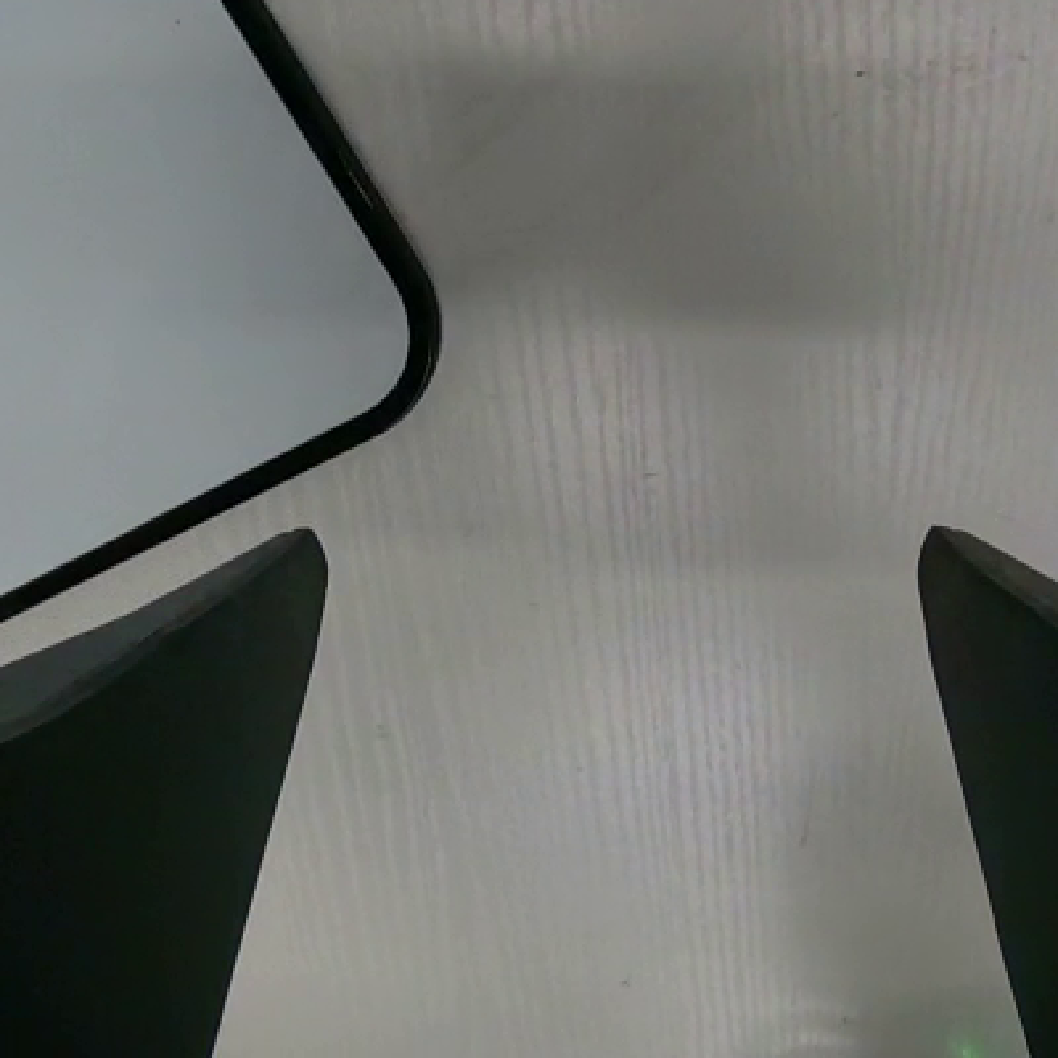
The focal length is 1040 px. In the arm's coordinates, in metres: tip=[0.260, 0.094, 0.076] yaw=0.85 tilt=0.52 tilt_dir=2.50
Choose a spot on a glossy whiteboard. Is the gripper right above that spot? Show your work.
Glossy whiteboard: at (85, 294)
Going straight down, the gripper lands at: (637, 409)
Error right in the image ~ -0.112 m
Error up in the image ~ 0.024 m
Image right, in the arm's axes = (cos(yaw), sin(yaw)) = (cos(0.85), sin(0.85)) = (0.660, 0.751)
Image up, in the arm's axes = (-sin(yaw), cos(yaw)) = (-0.751, 0.660)
Move = error right * image right + error up * image up = -0.112 * (0.660, 0.751) + 0.024 * (-0.751, 0.660) = (-0.092, -0.068) m
New position = tip + move = (0.260, 0.094) + (-0.092, -0.068) = (0.168, 0.026) m
Length of the move = sqrt((-0.092)**2 + (-0.068)**2) = 0.114 m
Lined up (within 0.02 m)? 0.114 >= 0.02, so no
